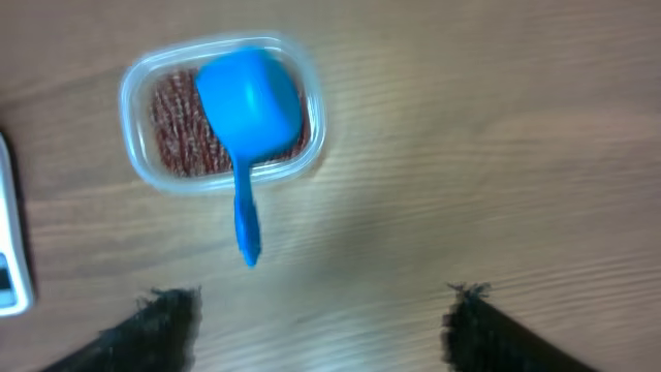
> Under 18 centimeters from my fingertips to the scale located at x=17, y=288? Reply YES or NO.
NO.
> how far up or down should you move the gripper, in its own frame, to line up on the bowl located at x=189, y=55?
5.4 centimeters up.
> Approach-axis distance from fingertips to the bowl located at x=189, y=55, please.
21.7 centimeters.
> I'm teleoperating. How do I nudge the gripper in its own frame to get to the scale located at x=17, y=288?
29.8 centimeters to the left, 15.1 centimeters down and 17.4 centimeters forward.
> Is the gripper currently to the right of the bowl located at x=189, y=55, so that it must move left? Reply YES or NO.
YES.
